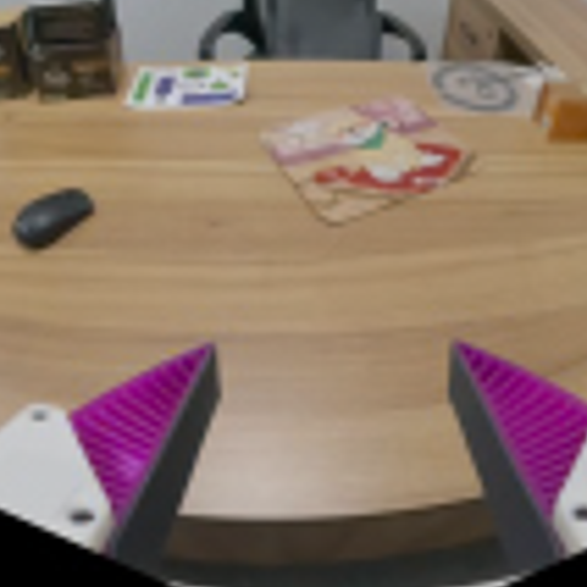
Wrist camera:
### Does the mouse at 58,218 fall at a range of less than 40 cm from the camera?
No.

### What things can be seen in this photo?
A wooden desk with a dark computer mouse, a colourful mat with a picture on it, a white card with green and blue markings, a round grey design, an orange object and a dark container, plus a chair behind it and two gripper fingers in front.

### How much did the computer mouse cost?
The photo doesn't show its price, so I can't tell.

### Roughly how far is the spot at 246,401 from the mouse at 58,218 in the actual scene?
29.9 cm.

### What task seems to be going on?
Possibly moving the mouse onto the mat, but it's unclear.

